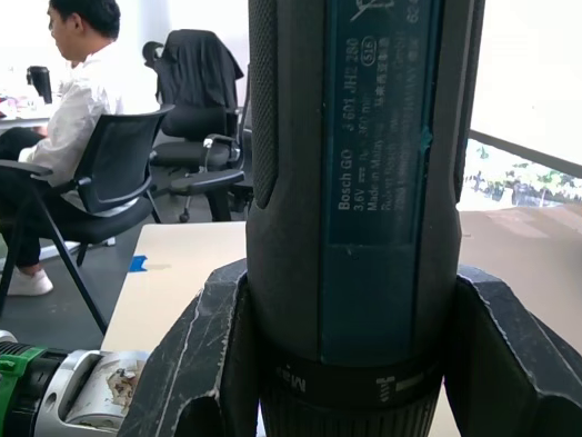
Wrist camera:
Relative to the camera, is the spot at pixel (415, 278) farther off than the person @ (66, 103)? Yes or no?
no
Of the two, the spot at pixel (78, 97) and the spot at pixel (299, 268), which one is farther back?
spot at pixel (78, 97)
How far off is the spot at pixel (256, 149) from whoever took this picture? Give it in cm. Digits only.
6.7
